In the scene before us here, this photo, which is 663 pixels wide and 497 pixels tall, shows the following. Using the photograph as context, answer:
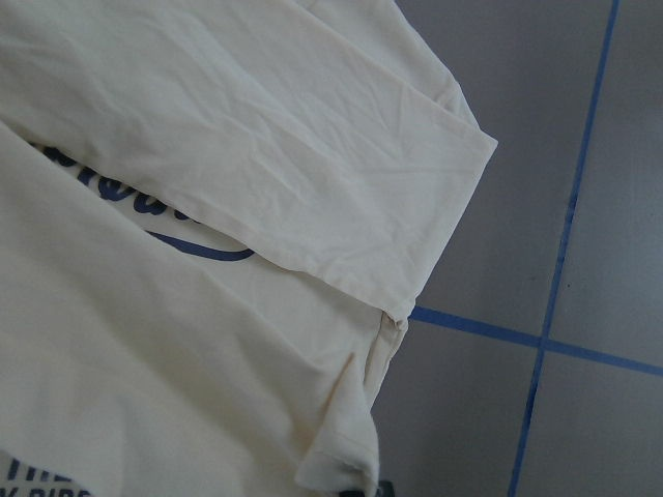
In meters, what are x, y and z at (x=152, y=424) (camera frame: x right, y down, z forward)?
(-0.084, 0.081, 0.227)

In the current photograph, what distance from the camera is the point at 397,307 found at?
0.978 ft

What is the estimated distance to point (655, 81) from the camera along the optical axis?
0.507 meters

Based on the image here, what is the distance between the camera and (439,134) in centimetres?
32.8

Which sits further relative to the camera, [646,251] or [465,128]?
[646,251]

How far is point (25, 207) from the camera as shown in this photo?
0.648 feet

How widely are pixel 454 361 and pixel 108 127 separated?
0.277 m

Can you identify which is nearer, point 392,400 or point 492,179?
point 392,400

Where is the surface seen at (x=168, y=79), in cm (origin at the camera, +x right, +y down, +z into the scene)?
(-7.8, -8.2, 23.0)

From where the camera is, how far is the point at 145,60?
22.4 centimetres

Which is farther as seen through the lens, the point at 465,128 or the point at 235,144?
the point at 465,128

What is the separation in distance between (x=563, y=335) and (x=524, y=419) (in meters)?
0.085

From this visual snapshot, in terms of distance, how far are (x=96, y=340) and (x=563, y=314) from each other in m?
0.386

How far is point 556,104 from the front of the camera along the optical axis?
412mm

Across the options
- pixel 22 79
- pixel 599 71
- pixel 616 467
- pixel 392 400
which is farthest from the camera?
pixel 616 467

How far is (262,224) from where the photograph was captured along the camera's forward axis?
0.259 meters

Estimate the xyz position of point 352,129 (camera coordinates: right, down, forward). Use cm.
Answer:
(1.3, -7.4, 29.2)

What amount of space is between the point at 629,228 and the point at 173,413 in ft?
1.562

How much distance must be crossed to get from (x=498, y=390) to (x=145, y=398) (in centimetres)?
28.2

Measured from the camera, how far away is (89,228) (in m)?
0.203

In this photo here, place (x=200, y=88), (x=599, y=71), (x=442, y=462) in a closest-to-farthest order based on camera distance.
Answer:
(x=200, y=88), (x=442, y=462), (x=599, y=71)

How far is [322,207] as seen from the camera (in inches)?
11.01

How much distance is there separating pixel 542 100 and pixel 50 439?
41.0cm
